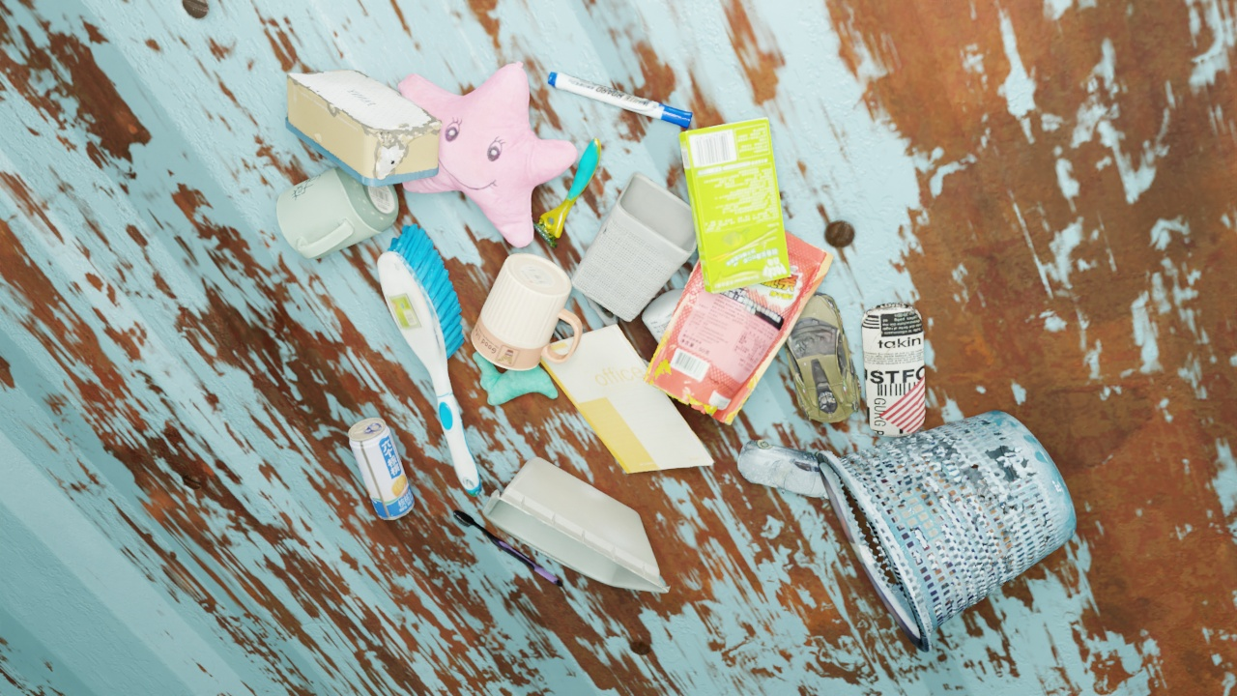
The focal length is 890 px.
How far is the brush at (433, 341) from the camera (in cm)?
103.1
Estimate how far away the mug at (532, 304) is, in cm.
98.4
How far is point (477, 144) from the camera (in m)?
0.854
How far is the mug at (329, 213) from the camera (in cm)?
95.2
